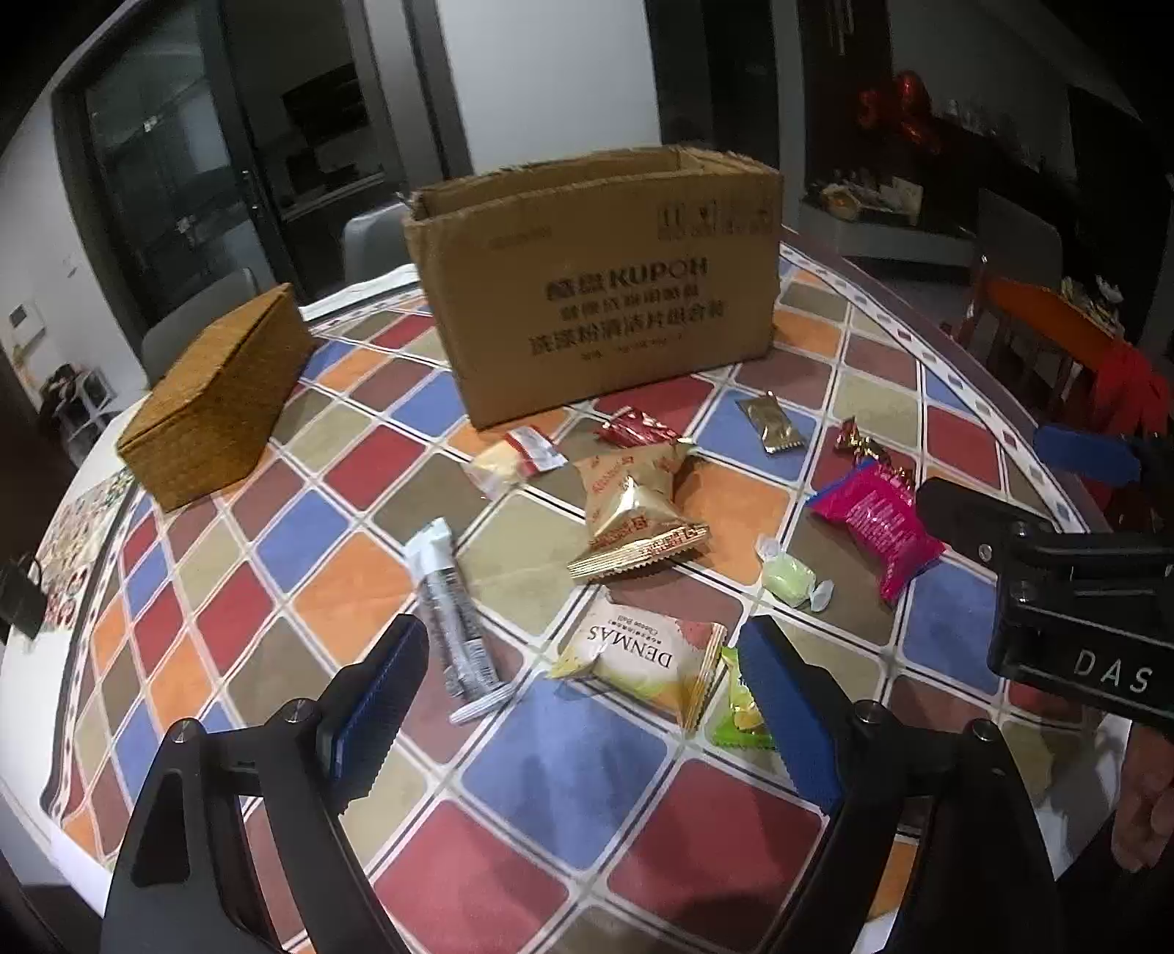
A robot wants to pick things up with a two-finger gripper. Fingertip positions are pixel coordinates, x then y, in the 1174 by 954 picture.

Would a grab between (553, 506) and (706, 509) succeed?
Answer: Yes

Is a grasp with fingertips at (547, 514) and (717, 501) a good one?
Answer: Yes

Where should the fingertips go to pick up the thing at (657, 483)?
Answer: [[568, 516], [695, 508]]

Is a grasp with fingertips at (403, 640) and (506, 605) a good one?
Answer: Yes

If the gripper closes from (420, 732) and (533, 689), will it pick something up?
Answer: No

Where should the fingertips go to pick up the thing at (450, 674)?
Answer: [[409, 634], [494, 596]]

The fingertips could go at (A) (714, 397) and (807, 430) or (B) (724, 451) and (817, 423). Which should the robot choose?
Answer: B

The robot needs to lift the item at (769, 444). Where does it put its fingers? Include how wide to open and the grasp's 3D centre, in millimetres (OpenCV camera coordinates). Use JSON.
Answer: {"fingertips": [[737, 429], [802, 422]], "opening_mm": 46, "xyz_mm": [121, -47, 269]}

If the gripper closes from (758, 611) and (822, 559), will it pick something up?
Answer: Yes

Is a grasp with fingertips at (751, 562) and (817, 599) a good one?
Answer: No

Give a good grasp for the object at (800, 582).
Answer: [[758, 605], [809, 557]]

